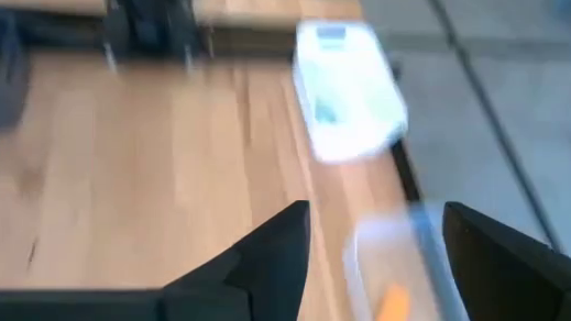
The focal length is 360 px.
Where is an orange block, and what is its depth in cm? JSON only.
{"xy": [392, 309], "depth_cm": 46.6}
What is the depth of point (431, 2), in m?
2.347
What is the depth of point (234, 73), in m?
0.578
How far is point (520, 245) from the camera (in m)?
0.075
